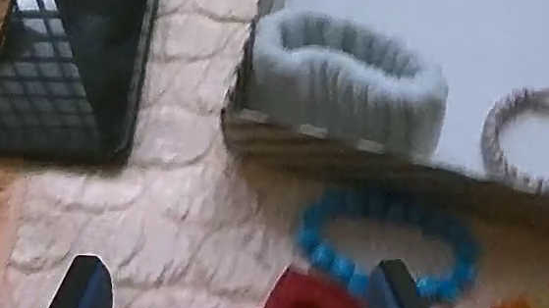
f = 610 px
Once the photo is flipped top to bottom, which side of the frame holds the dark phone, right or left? left
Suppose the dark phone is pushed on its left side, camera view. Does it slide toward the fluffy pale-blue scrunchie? yes
